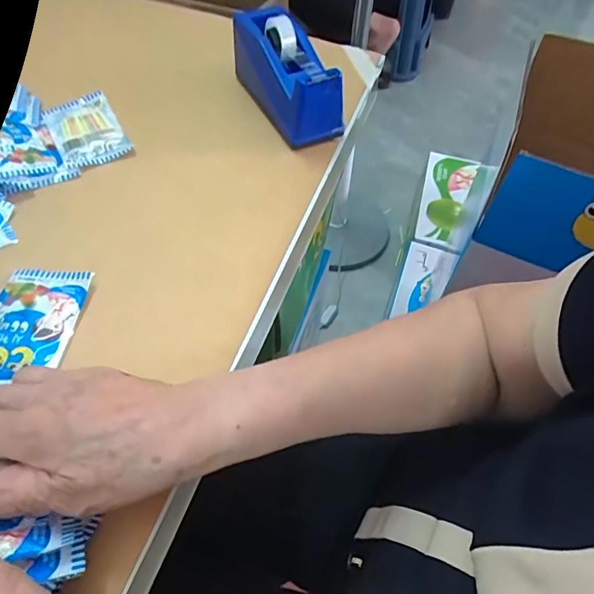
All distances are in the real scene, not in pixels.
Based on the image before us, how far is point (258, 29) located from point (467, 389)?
0.399 meters

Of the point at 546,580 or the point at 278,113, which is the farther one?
the point at 278,113

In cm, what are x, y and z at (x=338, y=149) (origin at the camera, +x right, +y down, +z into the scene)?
(4.2, -15.0, 47.5)

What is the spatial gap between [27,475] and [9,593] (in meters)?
0.055

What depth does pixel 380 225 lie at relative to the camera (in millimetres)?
1247

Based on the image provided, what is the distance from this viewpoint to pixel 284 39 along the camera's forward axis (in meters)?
0.458

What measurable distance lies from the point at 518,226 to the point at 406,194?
2.904 ft

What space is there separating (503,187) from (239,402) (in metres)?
0.311

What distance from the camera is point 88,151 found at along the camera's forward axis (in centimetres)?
44.8

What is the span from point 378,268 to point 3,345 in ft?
3.147

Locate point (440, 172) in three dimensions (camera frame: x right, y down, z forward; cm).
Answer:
(34.2, -29.5, 111.6)

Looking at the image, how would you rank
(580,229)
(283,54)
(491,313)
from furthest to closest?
(283,54)
(580,229)
(491,313)

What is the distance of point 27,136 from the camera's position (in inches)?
17.54

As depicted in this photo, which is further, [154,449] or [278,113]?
[278,113]

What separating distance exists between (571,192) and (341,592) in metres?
0.362

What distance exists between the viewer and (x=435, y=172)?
1117mm

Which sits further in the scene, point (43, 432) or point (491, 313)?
point (491, 313)

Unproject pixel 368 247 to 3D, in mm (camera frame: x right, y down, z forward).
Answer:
(186, -127, 1217)

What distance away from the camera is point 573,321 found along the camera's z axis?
0.256m

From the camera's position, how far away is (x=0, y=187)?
40.5 cm

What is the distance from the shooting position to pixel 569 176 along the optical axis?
37.9cm

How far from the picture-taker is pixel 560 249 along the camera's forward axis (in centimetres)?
43.8

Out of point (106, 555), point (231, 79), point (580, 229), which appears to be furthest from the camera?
point (231, 79)
